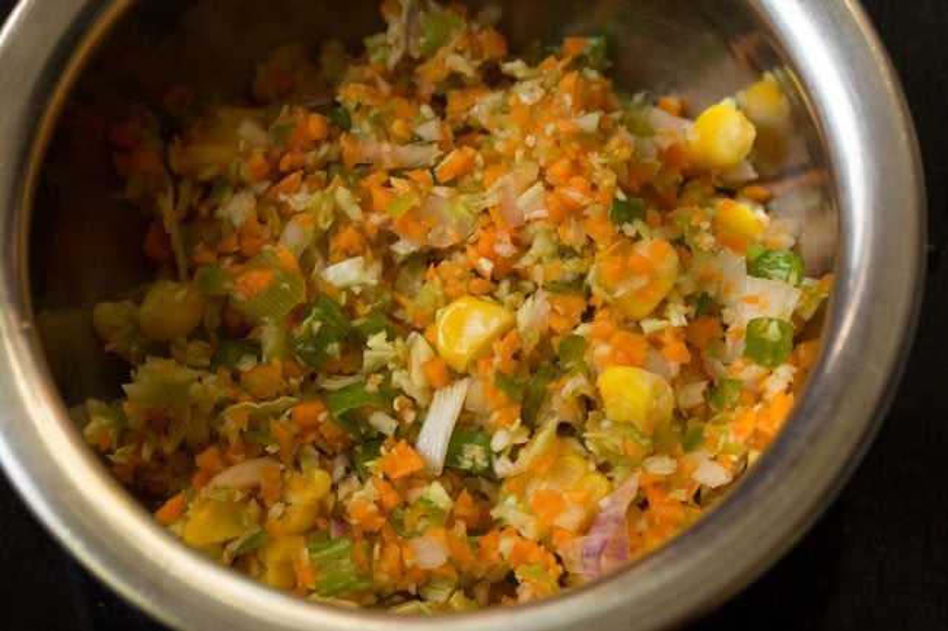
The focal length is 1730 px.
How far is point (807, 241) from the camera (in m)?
0.232
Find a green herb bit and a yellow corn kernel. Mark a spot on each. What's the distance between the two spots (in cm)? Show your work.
Green herb bit: pixel (320, 332), depth ≈ 22.6 cm
Yellow corn kernel: pixel (470, 330), depth ≈ 22.2 cm
Gap in the image plane ≈ 2.0 cm
Depth gap = 22.6 - 22.2 = 0.4 cm
Distance = √(gap in the image plane² + depth gap²) = √(2.0² + 0.4²) = 2.0 cm
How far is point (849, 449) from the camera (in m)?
0.193
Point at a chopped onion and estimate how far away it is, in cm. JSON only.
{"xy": [608, 534], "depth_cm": 21.0}
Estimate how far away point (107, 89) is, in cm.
23.0
